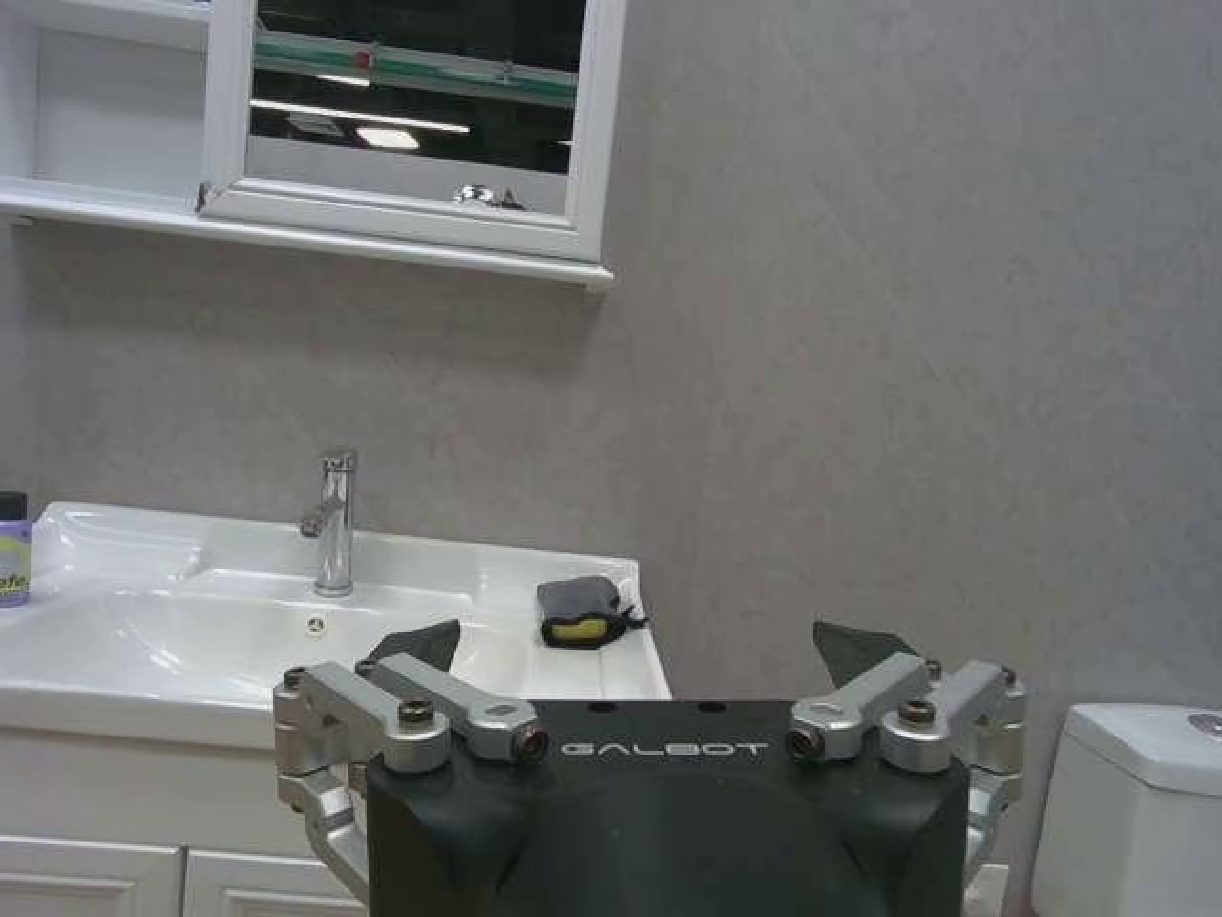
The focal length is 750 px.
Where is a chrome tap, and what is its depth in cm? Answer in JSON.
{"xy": [333, 526], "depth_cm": 94.2}
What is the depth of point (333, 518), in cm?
93.9
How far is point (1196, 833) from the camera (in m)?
0.96
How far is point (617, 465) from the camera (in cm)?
103.9
